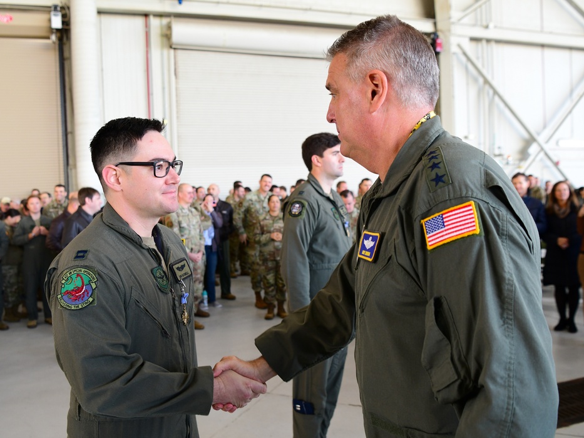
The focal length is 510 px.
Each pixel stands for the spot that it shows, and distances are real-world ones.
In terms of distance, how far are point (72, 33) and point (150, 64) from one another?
1594 mm

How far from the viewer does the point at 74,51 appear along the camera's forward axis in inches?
389

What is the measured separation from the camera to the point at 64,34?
10540mm

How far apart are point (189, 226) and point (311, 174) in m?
3.37

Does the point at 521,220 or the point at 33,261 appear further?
the point at 33,261

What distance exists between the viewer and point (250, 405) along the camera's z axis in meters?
4.02

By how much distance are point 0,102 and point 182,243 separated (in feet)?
34.6

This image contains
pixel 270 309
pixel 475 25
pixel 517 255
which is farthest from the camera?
pixel 475 25

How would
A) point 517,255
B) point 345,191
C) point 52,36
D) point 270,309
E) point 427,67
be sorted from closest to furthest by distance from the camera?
point 517,255 → point 427,67 → point 270,309 → point 345,191 → point 52,36

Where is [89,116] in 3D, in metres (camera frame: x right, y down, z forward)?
(-3.92, -1.99, 9.88)

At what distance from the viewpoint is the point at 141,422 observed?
1679 millimetres

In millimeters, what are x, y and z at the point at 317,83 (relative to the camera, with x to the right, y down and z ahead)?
(607, -3284, 12327)

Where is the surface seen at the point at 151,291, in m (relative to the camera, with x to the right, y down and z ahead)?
(-0.48, 0.24, 1.72)

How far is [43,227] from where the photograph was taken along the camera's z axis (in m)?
7.07

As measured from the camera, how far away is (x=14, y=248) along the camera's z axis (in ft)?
23.7

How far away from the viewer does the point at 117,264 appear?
5.43 ft

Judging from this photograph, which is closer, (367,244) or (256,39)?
(367,244)

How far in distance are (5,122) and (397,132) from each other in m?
11.4

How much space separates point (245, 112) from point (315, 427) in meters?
9.55

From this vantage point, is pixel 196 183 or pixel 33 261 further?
pixel 196 183

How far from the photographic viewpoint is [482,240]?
3.39 feet

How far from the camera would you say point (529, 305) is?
104cm

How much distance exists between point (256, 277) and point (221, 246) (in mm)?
1231
